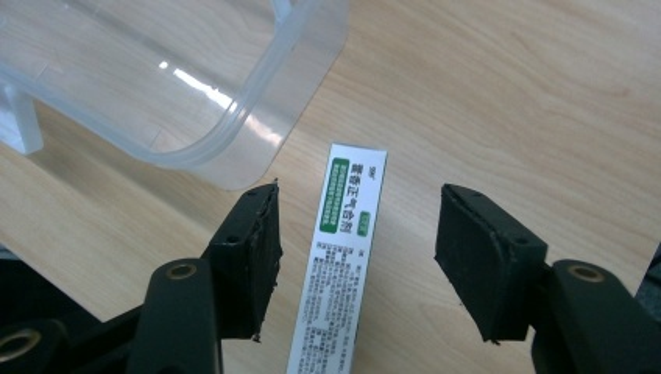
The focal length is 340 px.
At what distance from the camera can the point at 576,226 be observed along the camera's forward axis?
0.244 metres

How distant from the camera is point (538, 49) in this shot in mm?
272

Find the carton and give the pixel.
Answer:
(343, 257)

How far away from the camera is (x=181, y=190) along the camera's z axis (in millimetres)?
259

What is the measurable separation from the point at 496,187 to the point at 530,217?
0.104 ft

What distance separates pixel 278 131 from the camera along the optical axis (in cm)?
25.9

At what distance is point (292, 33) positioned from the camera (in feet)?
0.564

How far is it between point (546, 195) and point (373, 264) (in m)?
0.138

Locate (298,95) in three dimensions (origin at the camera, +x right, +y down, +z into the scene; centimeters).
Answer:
(-2.3, -6.8, 25.5)

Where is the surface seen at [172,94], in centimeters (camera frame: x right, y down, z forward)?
(-12.9, -7.6, 27.7)

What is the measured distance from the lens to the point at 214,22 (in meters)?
0.288

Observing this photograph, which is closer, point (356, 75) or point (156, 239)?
point (156, 239)

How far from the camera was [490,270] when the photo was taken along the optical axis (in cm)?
7.5

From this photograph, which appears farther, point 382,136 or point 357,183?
point 382,136

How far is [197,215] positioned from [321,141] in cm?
11.0

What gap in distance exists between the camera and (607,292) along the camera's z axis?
6.1cm

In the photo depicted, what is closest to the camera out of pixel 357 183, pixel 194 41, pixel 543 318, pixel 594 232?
pixel 543 318
